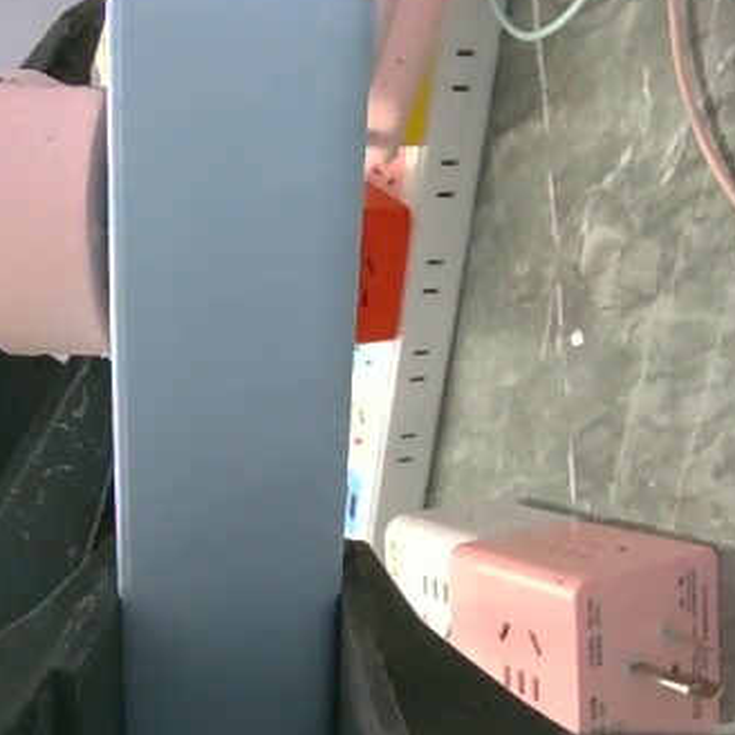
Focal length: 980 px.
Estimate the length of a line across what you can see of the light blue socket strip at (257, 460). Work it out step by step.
True span ≈ 2.6 cm
Edges: (115, 460), (343, 460)
Apparent span = 343 - 115 = 228 px
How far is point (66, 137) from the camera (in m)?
0.110
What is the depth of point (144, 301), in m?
0.105
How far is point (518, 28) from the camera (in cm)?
36.4
